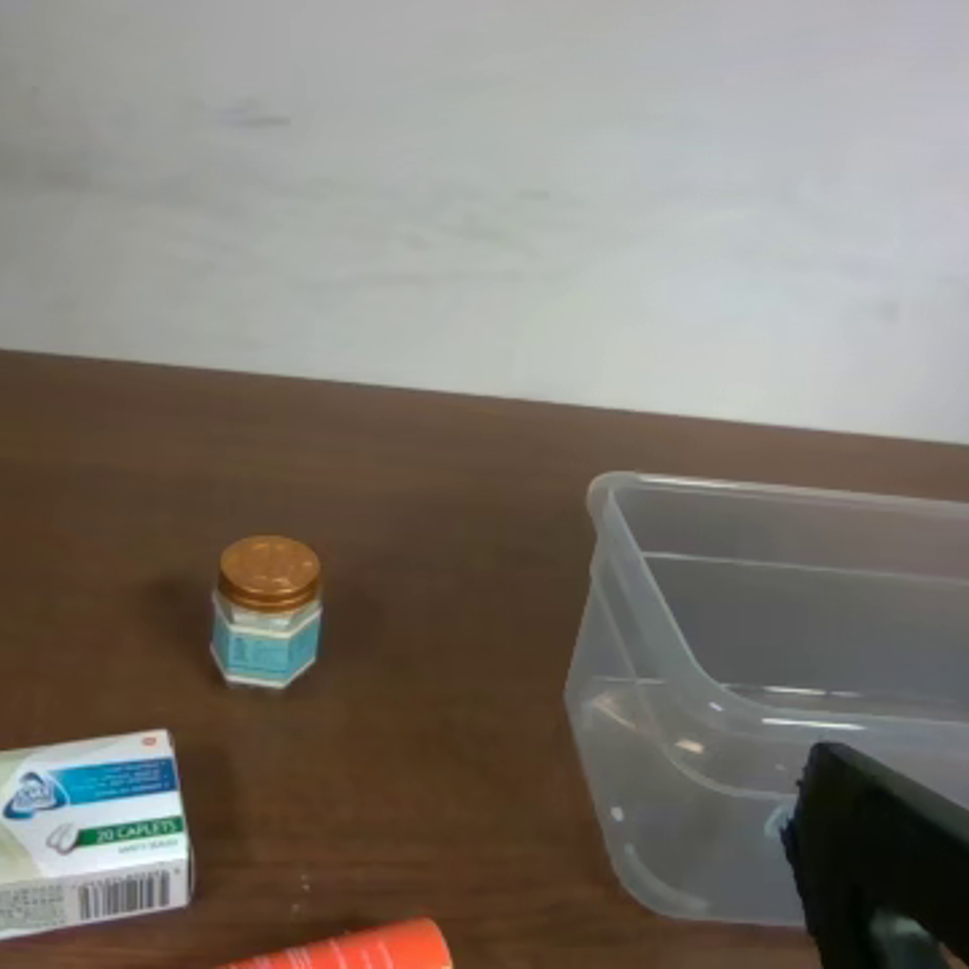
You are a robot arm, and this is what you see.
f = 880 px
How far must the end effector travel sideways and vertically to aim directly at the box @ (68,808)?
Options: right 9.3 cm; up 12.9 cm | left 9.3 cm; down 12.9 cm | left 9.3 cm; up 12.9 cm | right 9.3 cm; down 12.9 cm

left 9.3 cm; down 12.9 cm

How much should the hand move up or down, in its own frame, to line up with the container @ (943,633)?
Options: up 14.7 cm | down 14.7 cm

down 14.7 cm

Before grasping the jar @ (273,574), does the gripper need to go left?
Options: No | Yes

Yes

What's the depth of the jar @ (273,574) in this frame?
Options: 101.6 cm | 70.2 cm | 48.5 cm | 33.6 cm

33.6 cm

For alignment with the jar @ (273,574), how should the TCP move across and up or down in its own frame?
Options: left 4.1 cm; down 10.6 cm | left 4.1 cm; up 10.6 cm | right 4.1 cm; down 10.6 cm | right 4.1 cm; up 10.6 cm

left 4.1 cm; down 10.6 cm

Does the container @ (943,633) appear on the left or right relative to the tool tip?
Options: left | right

right

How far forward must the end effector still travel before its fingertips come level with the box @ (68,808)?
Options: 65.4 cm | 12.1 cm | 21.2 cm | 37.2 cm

12.1 cm

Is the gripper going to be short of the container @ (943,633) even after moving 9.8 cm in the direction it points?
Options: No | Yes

Yes

